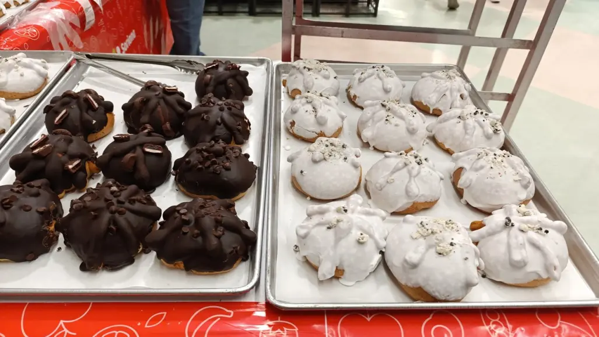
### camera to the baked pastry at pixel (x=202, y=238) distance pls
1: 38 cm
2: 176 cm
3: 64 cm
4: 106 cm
3

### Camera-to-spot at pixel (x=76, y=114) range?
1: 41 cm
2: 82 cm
2

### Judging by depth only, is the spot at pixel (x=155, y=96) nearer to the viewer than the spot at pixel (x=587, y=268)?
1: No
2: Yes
1

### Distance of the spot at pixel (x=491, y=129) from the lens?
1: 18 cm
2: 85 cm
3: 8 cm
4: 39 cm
2

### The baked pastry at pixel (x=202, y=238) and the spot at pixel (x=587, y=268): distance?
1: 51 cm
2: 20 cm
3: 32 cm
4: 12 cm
1

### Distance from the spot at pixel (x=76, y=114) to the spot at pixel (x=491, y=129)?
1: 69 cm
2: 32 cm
1

